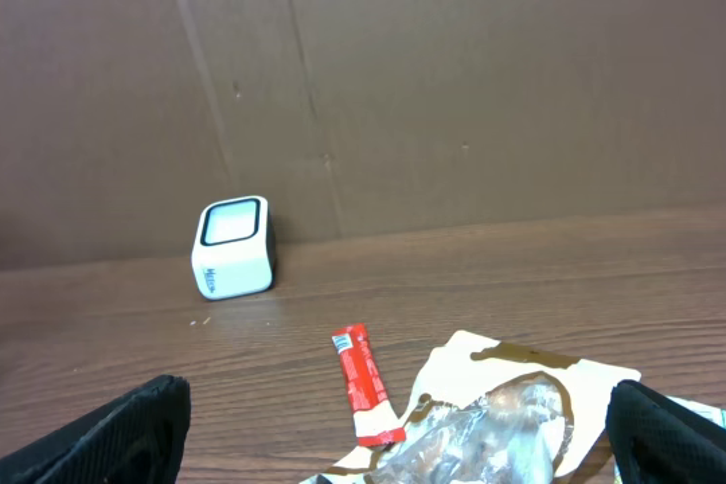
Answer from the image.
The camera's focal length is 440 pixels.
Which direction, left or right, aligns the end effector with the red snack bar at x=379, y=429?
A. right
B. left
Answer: B
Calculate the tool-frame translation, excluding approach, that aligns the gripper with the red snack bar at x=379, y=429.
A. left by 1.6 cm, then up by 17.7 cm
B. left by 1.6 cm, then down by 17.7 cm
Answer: B
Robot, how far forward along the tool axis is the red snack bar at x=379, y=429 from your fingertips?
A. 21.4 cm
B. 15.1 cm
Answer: B
